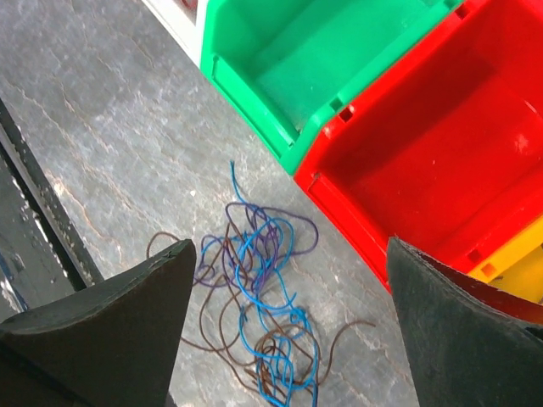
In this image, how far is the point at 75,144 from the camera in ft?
1.25

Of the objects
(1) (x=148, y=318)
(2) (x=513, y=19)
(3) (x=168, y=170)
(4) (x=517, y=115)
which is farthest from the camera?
(3) (x=168, y=170)

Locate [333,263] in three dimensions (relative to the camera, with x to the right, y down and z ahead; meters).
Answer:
(0.052, 0.050, 0.302)

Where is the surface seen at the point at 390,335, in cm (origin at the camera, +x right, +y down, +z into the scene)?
(9.6, 10.5, 28.7)

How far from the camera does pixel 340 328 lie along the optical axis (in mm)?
298

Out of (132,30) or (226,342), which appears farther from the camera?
(132,30)

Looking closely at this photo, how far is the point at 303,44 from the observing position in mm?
313

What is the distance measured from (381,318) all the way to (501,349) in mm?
237

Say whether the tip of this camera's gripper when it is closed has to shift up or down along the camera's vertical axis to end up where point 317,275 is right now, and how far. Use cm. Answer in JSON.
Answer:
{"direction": "down", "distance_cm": 4.2}

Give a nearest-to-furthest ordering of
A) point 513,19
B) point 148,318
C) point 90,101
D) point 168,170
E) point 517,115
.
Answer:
point 148,318 → point 513,19 → point 517,115 → point 168,170 → point 90,101

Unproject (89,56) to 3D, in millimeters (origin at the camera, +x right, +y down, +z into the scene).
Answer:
(-183, -149, 379)

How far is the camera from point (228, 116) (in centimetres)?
33.3

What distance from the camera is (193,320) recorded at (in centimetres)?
33.5

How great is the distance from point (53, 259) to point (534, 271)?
0.43 metres

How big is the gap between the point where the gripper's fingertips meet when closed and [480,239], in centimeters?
12.4

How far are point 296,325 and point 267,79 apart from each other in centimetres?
21.2

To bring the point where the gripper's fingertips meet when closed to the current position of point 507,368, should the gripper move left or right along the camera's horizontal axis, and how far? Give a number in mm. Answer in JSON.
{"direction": "right", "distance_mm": 35}

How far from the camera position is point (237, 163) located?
329mm

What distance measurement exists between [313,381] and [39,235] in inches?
12.11

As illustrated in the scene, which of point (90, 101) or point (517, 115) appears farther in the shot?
point (90, 101)

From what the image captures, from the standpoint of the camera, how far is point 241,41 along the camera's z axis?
0.970ft

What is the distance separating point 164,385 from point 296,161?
182 millimetres

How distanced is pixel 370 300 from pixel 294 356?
0.08 meters

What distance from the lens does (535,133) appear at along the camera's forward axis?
0.26m

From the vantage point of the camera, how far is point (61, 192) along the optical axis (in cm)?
38.2

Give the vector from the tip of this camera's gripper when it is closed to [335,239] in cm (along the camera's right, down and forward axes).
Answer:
(4.6, 1.2, 15.3)

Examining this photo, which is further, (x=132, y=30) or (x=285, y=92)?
(x=132, y=30)
